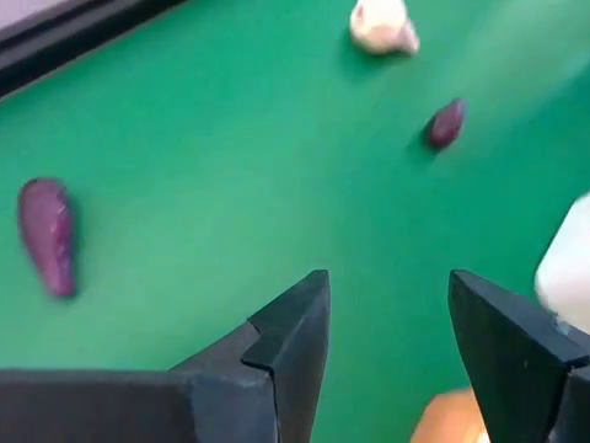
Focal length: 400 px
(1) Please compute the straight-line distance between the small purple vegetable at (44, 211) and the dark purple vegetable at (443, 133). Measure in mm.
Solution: 252 millimeters
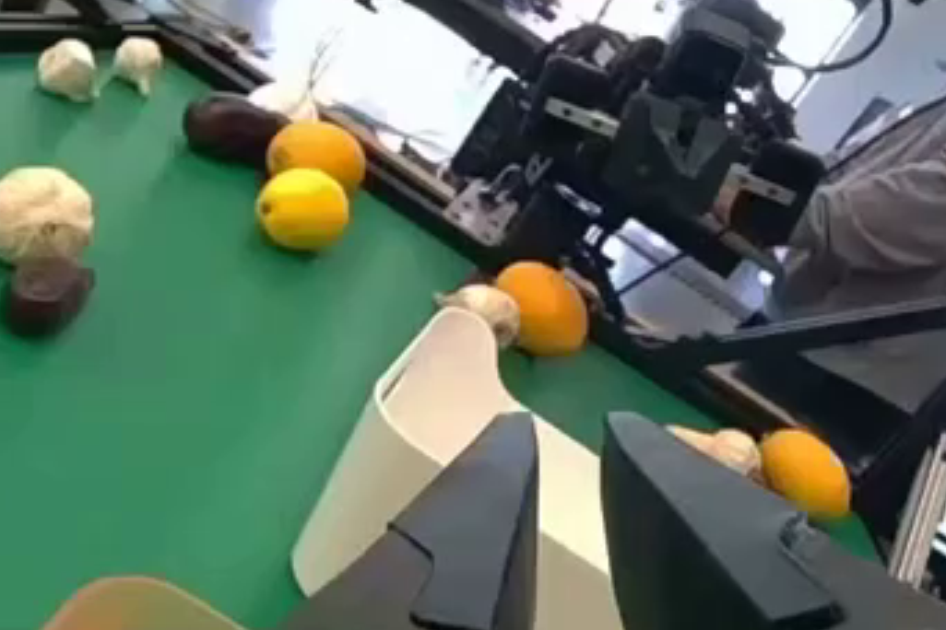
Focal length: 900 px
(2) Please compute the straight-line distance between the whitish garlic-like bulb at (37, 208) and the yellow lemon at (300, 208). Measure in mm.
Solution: 191 millimeters
